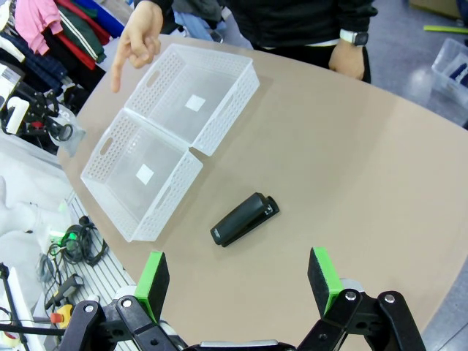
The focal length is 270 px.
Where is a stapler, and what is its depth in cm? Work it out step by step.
Position in the image: (244, 219)
Edge pixels: (213, 238), (272, 198)
Apparent span = √((272 - 213)² + (238 - 198)²) = 71 px
True span ≈ 12.1 cm
Distance = focal length · true span / apparent span = 270 · 12.1 / 71 = 46.0 cm
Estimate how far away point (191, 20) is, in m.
1.81
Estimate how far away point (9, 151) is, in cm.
145.3
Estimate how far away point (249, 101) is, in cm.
54.7
